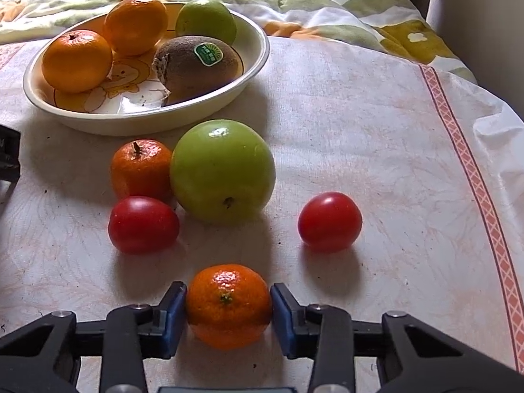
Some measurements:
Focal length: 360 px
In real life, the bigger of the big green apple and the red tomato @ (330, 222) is the big green apple.
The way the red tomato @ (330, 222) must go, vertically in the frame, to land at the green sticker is up.
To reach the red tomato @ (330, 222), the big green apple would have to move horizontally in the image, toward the right.
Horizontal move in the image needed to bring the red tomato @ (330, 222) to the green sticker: left.
